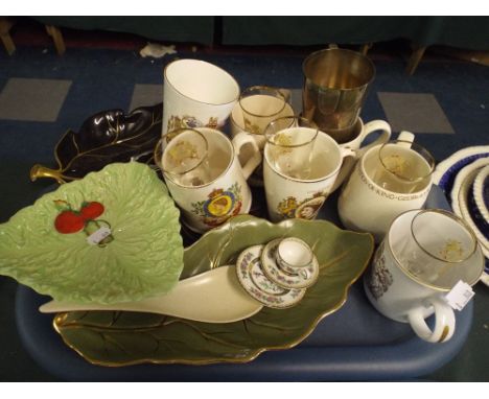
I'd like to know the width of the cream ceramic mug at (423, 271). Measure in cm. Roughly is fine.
about 9 cm
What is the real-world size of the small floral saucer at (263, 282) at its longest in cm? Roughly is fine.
about 7 cm
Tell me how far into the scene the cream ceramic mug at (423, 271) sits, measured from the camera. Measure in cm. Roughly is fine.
about 54 cm
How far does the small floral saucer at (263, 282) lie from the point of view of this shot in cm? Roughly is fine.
about 53 cm
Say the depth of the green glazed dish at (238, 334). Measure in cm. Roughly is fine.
about 52 cm
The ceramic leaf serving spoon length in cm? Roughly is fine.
about 20 cm
